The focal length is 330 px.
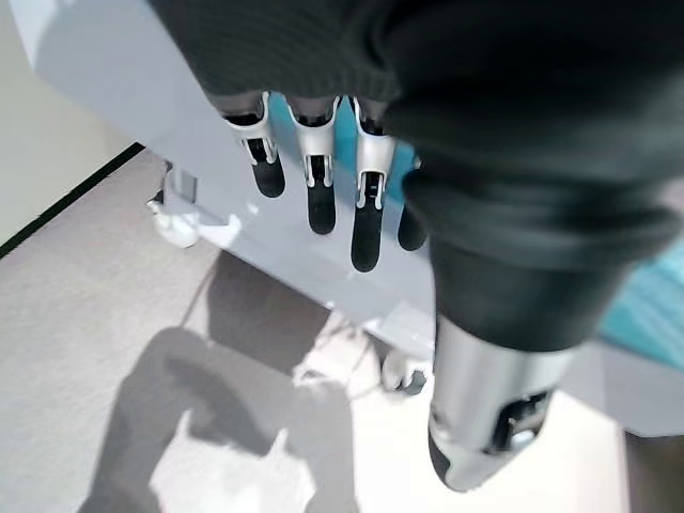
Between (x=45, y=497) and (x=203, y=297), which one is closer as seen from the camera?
(x=45, y=497)

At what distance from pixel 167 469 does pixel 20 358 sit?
31.2 centimetres

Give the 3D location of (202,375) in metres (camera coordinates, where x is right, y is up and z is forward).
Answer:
(-0.273, -0.191, 0.683)

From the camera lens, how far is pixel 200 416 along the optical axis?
65.4 centimetres

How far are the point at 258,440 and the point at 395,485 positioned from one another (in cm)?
34.0

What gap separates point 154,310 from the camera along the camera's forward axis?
27.14 inches

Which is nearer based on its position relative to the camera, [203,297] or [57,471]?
[57,471]

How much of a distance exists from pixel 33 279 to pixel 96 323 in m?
0.132

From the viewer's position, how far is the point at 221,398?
68.3 centimetres

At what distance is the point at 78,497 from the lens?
1.762 feet

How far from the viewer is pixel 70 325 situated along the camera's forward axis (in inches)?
24.25

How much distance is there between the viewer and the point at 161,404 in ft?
2.080

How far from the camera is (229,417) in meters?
0.675

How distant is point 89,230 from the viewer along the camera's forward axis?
27.16 inches

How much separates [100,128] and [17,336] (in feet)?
1.361

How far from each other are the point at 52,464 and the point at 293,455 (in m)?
0.405

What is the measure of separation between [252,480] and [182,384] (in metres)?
0.233

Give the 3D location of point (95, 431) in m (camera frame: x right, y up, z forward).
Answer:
(-0.413, -0.256, 0.579)

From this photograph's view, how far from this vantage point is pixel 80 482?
0.545 m

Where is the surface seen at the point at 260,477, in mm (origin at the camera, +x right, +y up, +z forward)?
(-147, -383, 656)
